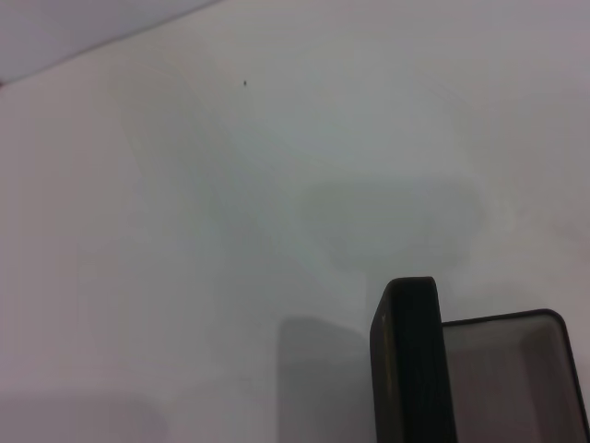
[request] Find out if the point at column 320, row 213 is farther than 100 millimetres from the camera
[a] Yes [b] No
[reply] a
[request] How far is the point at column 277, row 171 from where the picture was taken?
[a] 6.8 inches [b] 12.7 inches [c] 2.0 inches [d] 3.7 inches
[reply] b
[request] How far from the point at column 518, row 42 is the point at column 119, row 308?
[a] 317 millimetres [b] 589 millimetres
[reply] a
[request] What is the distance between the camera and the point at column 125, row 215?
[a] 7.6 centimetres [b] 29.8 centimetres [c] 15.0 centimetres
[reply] b
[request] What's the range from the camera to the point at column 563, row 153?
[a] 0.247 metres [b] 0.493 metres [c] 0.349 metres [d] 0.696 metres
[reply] c
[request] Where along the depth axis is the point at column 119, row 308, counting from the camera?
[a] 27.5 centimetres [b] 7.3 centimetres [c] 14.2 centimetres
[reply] a
